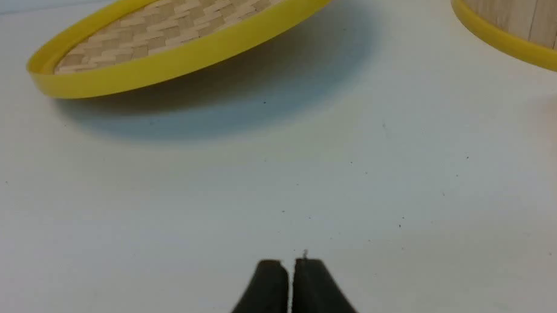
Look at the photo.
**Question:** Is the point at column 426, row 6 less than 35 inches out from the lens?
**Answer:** yes

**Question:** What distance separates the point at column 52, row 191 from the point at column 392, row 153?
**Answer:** 8.4 inches

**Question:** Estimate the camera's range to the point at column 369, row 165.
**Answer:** 13.2 inches

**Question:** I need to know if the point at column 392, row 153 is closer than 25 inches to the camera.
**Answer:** yes

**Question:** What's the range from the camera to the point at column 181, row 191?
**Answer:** 13.1 inches

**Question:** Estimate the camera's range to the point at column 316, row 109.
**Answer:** 15.1 inches

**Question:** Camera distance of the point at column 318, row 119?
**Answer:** 14.7 inches

